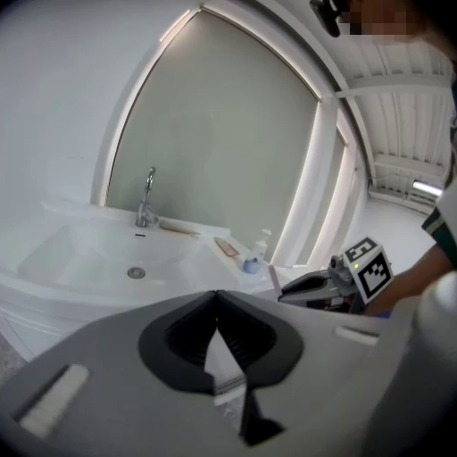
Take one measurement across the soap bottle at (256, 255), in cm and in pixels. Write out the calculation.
True span ≈ 16.6 cm
Opposite edges: (248, 272), (269, 230)
Span in pixels = √((269 - 248)² + (272 - 230)²) = 47 px
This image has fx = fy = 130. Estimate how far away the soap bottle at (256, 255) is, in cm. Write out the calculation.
Distance from the camera = focal length · true span / span in pixels = 130 · 16.6 / 47 = 45.9 cm
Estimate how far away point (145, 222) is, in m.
0.547
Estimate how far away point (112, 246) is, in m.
0.466
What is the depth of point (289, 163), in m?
1.070
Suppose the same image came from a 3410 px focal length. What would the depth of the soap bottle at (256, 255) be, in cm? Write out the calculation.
Distance from the camera = focal length · true span / span in pixels = 3410 · 16.6 / 47 = 1204.4 cm
